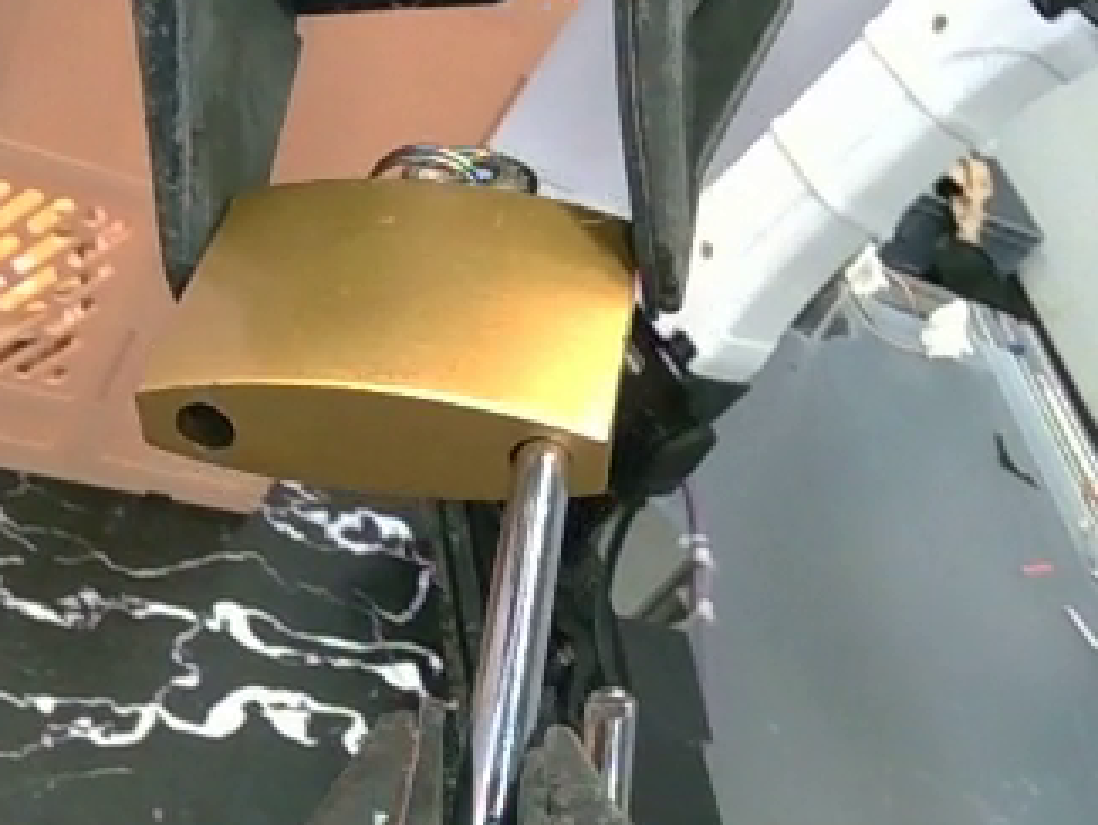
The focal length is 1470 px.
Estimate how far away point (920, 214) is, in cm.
282.2
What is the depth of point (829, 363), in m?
0.97
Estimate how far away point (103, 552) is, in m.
0.59
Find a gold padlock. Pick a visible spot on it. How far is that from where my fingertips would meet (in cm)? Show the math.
Where the fingertips would meet: pixel (473, 739), depth: about 14.9 cm
Gold padlock: pixel (400, 322), depth: about 17.1 cm
Forward = object depth - fingertip depth = 17.1 - 14.9 = 2.2 cm
Right of the fingertips: about -0.9 cm
Down from the fingertips: about -4.6 cm
Straight-line distance = sqrt(forward^2 + right^2 + down^2) = sqrt(2.2^2 + (-0.9)^2 + (-4.6)^2) = 5.2 cm
